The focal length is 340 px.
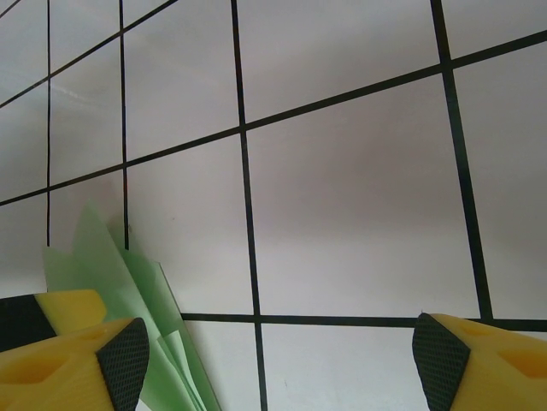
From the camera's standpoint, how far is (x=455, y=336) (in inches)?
2.92

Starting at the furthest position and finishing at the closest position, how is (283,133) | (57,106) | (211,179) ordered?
(57,106), (211,179), (283,133)

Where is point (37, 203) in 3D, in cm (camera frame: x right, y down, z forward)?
(-20.3, -0.5, 28.8)

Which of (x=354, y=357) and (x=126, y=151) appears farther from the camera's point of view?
(x=126, y=151)

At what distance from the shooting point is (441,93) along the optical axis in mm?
135

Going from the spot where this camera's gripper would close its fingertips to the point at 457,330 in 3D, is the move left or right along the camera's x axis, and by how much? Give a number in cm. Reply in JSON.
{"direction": "right", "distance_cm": 4.1}

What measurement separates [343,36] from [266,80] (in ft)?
0.143

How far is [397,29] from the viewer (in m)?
0.145

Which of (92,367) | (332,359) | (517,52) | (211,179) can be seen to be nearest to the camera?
(92,367)

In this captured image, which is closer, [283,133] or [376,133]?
[376,133]

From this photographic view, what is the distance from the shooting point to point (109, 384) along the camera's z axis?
7.5 cm

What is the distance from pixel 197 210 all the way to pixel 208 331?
68 millimetres

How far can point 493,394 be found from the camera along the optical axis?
0.061 meters

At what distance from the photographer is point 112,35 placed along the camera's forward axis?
0.250 meters

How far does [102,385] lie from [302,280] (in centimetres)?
10.2

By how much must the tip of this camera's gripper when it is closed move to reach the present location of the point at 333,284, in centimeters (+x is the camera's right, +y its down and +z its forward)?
(2.5, -0.1, 5.9)

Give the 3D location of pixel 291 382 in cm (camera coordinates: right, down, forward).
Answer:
(0.8, 8.2, 15.9)

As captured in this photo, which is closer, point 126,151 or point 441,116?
point 441,116

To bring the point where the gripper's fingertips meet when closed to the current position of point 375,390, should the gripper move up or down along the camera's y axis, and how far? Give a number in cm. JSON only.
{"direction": "down", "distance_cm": 4.1}

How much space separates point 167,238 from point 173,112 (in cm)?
7.8

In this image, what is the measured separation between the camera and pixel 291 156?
16.7 centimetres

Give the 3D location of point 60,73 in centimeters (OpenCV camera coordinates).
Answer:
(-18.1, -11.5, 28.4)

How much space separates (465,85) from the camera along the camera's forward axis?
13.1 cm

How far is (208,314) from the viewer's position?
18.7cm

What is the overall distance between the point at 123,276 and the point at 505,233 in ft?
0.689

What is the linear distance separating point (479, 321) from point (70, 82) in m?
0.321

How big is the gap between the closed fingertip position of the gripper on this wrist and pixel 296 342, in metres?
0.072
